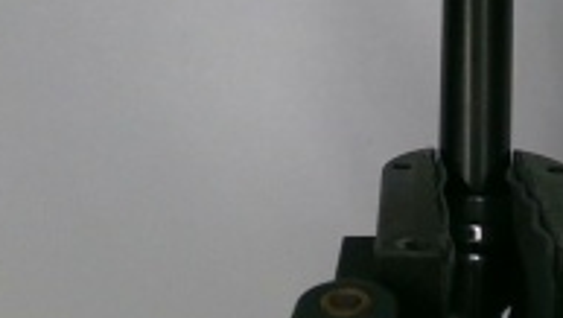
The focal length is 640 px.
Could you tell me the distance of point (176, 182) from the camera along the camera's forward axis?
0.571 feet

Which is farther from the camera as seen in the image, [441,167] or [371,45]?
[371,45]

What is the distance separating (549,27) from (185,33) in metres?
0.098

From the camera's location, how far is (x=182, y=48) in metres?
0.180

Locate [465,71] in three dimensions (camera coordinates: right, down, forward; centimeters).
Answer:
(2.5, -1.2, 8.2)

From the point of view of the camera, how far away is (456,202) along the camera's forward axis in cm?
8.6

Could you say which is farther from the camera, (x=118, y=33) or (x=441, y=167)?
(x=118, y=33)

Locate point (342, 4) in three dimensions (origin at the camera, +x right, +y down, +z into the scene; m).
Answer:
(0.017, -0.042, 0.171)

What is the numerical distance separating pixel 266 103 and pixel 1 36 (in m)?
0.079

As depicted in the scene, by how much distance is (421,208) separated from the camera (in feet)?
0.263

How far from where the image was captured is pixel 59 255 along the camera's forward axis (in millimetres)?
179

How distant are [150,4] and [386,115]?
0.073m

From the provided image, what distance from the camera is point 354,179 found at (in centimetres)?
16.2

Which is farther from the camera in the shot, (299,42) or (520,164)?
(299,42)

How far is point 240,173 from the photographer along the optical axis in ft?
0.558

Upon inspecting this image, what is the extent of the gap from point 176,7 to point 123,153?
1.66 inches

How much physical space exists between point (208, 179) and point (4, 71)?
0.219 feet

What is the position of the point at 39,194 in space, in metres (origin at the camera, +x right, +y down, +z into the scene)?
(-0.062, 0.009, 0.183)

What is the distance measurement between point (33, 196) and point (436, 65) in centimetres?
11.2

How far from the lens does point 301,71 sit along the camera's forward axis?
17.0 cm

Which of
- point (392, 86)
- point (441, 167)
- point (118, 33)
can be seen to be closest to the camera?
point (441, 167)

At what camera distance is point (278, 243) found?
0.540 ft

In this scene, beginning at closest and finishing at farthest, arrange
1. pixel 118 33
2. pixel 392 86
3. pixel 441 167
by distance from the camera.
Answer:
pixel 441 167
pixel 392 86
pixel 118 33
